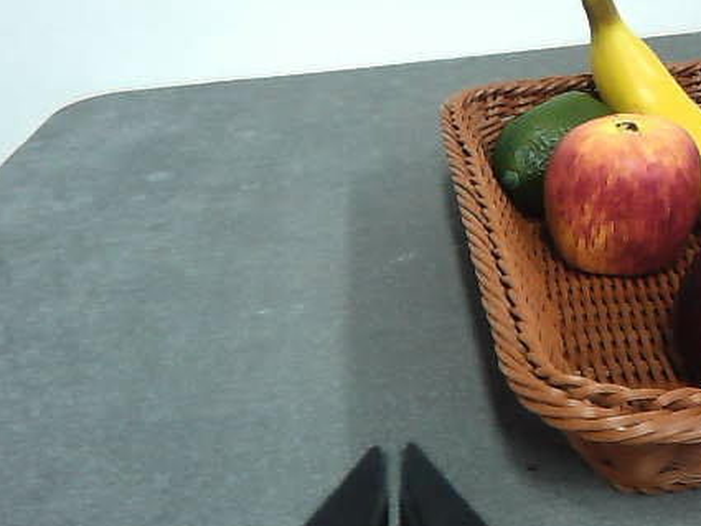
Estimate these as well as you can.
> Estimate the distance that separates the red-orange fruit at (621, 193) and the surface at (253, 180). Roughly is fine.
28 cm
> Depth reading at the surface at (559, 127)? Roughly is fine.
38 cm
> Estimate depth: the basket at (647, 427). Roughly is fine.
21 cm
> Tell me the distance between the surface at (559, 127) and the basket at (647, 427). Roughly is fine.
21 cm
